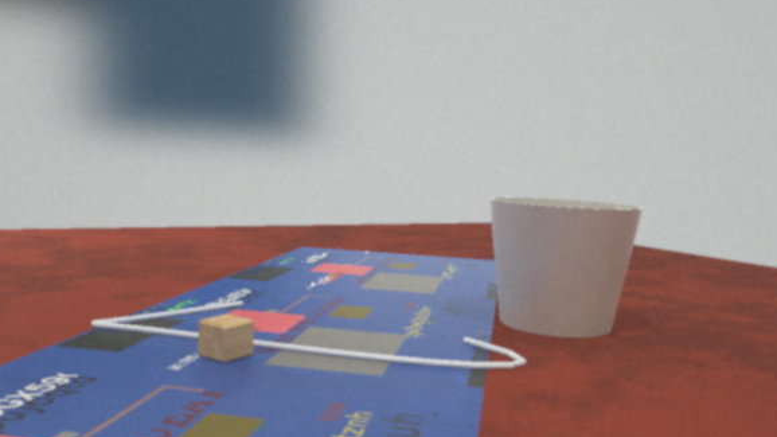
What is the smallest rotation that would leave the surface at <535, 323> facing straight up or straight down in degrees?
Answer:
81 degrees
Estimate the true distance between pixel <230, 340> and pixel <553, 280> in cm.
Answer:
19.9 cm
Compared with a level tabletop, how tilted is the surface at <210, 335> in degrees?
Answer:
90 degrees
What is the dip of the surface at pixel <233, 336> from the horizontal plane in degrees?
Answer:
90 degrees
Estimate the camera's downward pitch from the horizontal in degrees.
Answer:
5 degrees
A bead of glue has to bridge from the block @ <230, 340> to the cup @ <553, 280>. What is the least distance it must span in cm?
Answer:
17.1 cm
